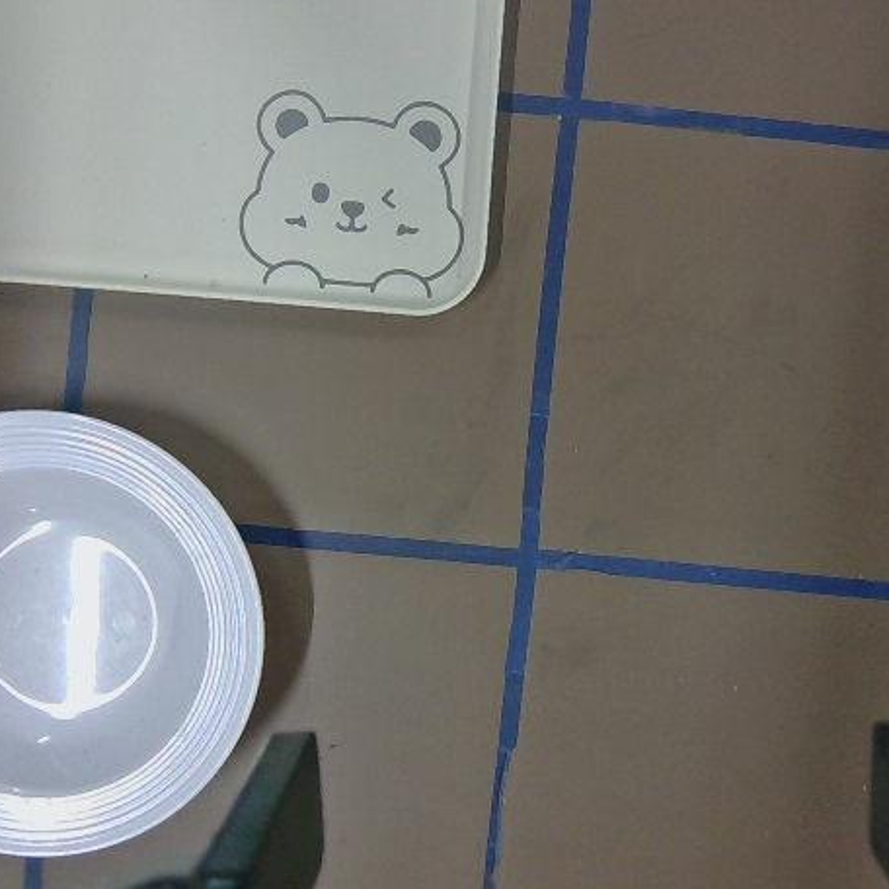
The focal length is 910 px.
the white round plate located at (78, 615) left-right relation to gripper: left
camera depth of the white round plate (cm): 48
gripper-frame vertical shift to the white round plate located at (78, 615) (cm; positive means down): 8
